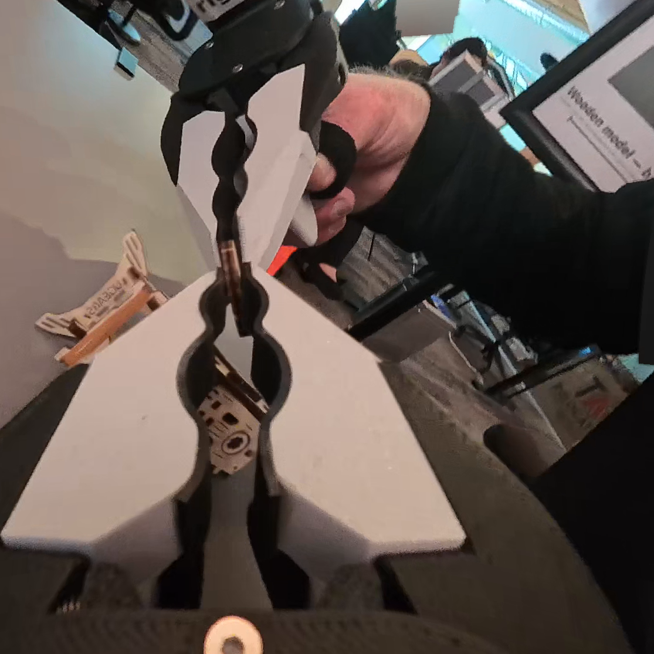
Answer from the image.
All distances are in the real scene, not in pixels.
1. How far is the point at [195, 141] away from the point at [510, 217]? Roughly is fine. Answer in a sentence.
distance from the point at [195, 141] to the point at [510, 217] is roughly 23 centimetres
2. How far off is the point at [34, 453] from whoever took this picture? Roughly is fine. Answer in a sentence.
From where the picture was taken, the point at [34, 453] is about 7 centimetres away.
3. Tell me if the point at [195, 141] is beyond 30 centimetres from the camera.
no
